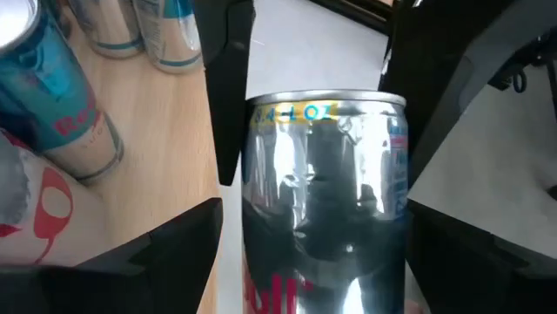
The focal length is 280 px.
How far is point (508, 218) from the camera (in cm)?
154.4
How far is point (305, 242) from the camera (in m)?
0.07
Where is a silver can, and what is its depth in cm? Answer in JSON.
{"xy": [105, 17], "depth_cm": 21.8}
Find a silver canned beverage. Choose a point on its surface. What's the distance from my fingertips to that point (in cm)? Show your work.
Where the fingertips would meet: pixel (307, 209), depth: about 11.0 cm
Silver canned beverage: pixel (325, 186), depth: about 7.1 cm
Ahead = object depth - fingertip depth = 7.1 - 11.0 = -3.9 cm
Right of the fingertips: about 0.1 cm
Down from the fingertips: about -1.2 cm
Straight-line distance = sqrt(ahead^2 + right^2 + down^2) = sqrt((-3.9)^2 + 0.1^2 + (-1.2)^2) = 4.1 cm
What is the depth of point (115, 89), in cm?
24.7
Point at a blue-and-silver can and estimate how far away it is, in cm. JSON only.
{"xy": [50, 116], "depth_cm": 13.6}
